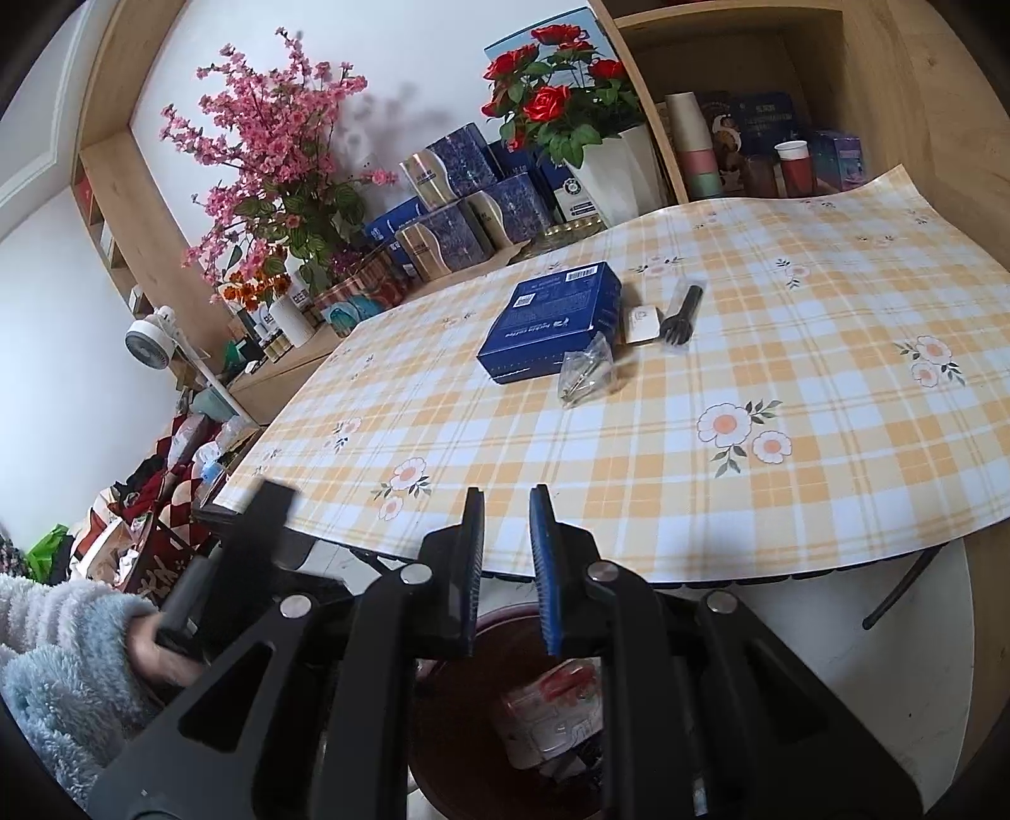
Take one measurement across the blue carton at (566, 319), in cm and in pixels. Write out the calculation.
True span: about 13.6 cm
Endpoints: (483, 343), (619, 304)
Span in pixels = sqrt((619 - 483)^2 + (343 - 304)^2) = 141 px
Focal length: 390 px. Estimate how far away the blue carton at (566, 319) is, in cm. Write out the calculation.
Distance from the camera = focal length * true span / span in pixels = 390 * 13.6 / 141 = 37.6 cm
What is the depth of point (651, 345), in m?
0.33
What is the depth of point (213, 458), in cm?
117.9
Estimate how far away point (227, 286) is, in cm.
113.8
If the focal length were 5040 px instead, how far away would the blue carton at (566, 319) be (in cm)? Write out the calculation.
Distance from the camera = focal length * true span / span in pixels = 5040 * 13.6 / 141 = 486.1 cm
